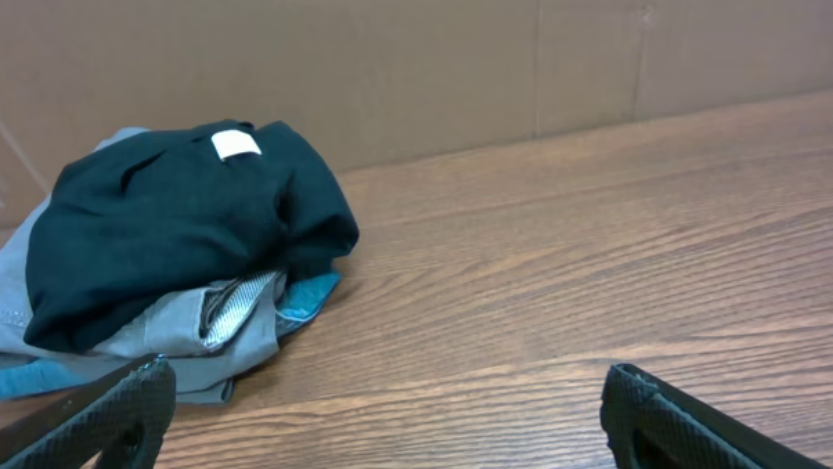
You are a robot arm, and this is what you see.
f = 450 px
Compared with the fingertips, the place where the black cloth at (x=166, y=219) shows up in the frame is higher.
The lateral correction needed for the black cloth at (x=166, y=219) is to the left.
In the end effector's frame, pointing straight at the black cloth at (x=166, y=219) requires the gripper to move down.
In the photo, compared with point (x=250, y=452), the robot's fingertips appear higher.
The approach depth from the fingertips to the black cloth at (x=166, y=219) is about 7.7 inches.
